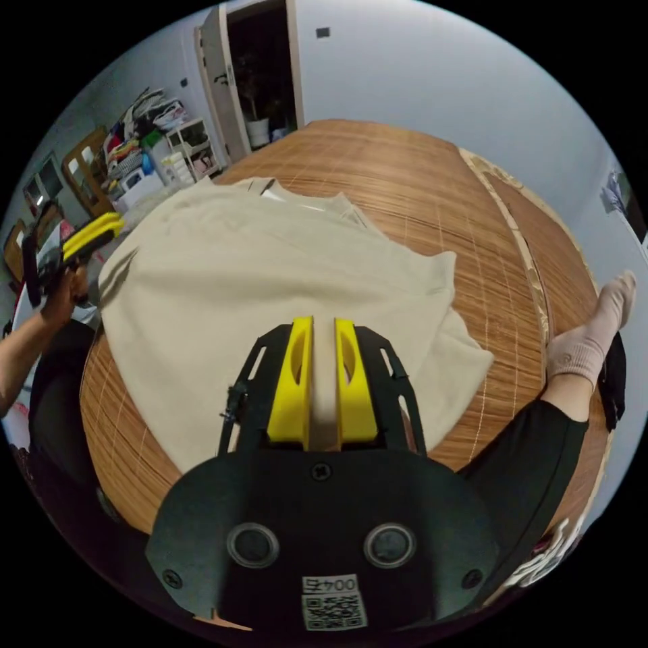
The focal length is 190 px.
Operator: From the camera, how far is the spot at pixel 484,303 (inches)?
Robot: The spot at pixel 484,303 sits about 7.7 inches away.
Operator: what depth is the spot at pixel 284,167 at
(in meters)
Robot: It's about 0.349 meters away.
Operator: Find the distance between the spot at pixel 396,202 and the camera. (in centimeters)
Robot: Looks like 27.6 centimeters.
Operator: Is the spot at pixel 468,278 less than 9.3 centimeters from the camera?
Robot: no
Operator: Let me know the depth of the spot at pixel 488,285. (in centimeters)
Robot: 20.6 centimeters or so.
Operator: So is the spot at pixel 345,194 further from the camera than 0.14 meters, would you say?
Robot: yes
